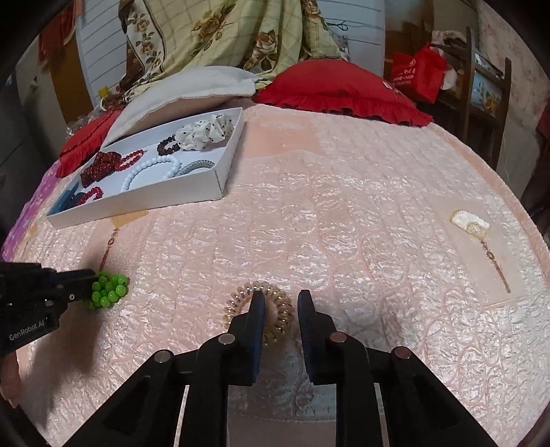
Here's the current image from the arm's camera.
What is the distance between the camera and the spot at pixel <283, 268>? 14.3cm
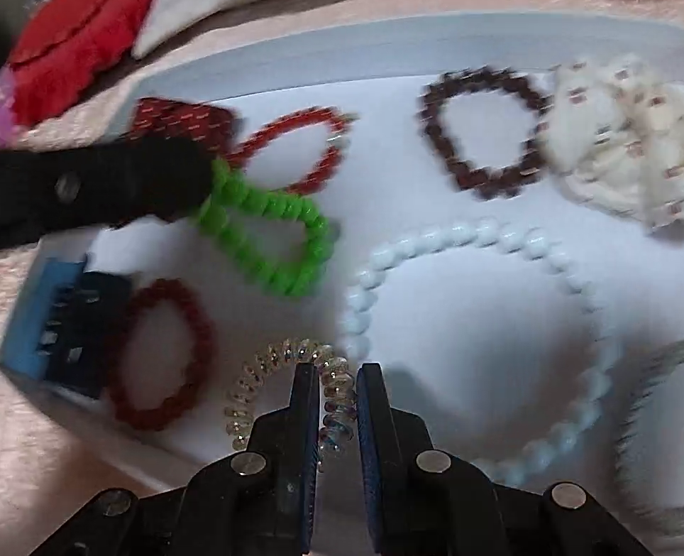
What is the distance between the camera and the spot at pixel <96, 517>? 5.9cm
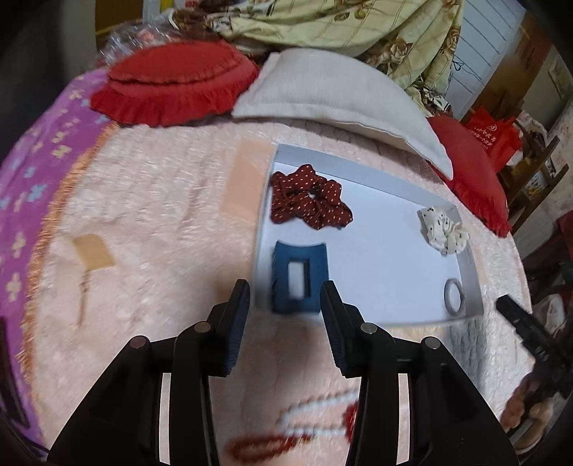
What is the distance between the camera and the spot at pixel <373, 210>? 28.5cm
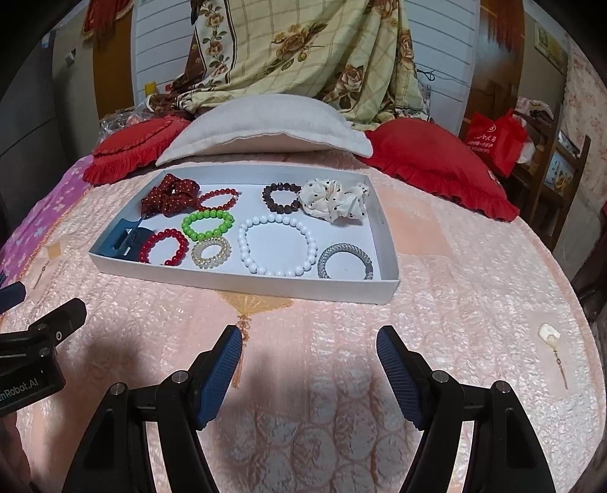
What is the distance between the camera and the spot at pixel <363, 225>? 28.2cm
